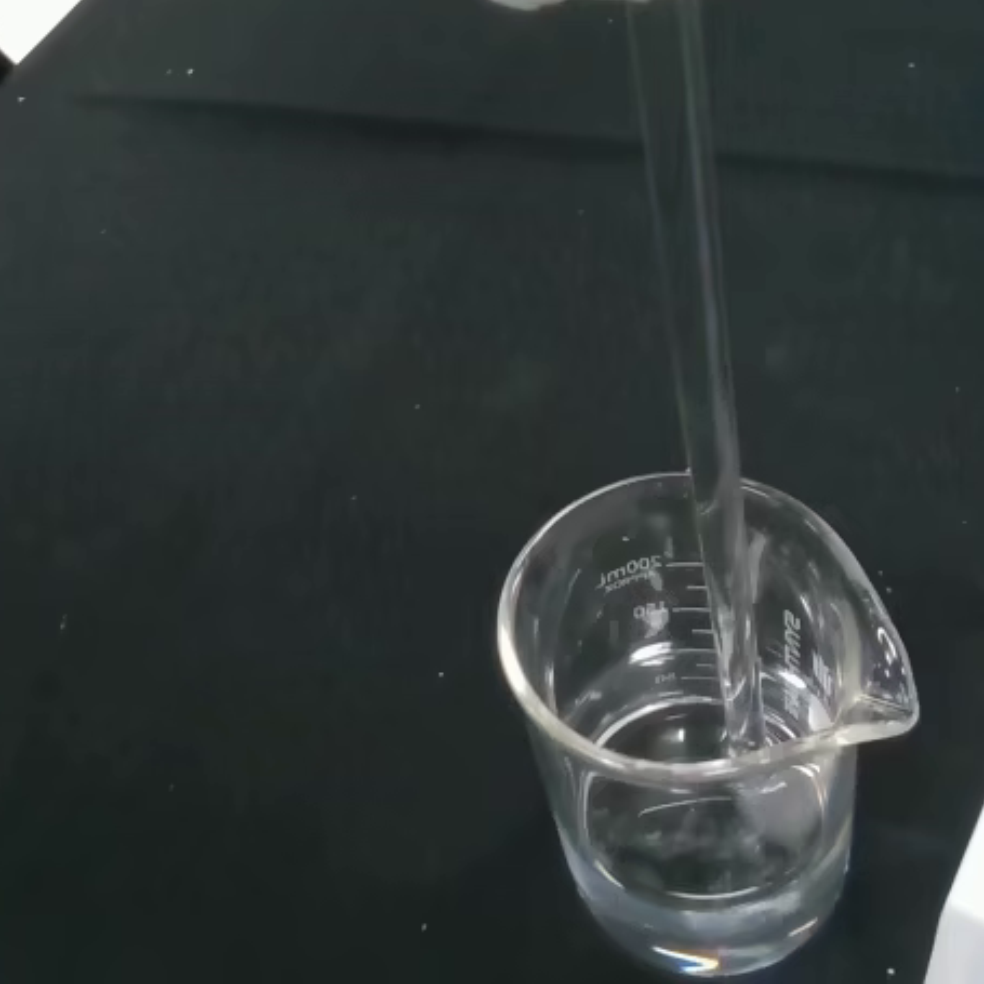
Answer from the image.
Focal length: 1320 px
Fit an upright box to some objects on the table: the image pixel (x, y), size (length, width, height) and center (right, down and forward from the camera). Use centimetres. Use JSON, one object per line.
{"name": "clear glass beaker", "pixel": [695, 857], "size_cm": [6.7, 6.6, 10.1], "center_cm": [4.2, 5.4, 28.3]}

